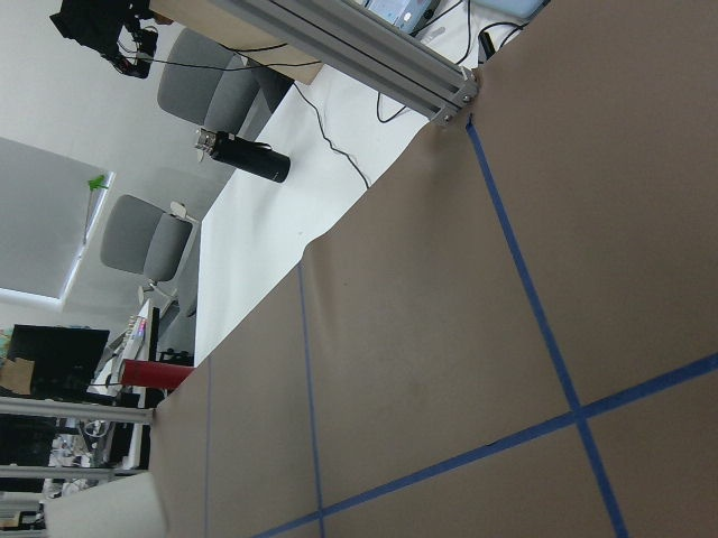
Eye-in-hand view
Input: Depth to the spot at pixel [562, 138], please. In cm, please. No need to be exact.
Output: 49 cm
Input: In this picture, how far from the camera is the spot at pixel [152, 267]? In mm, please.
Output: 2969 mm
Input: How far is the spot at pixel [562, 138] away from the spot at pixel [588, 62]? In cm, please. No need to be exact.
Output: 7 cm
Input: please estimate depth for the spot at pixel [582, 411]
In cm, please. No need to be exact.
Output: 41 cm
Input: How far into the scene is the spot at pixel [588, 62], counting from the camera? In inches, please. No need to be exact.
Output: 19 in
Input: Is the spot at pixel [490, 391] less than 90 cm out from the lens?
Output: yes
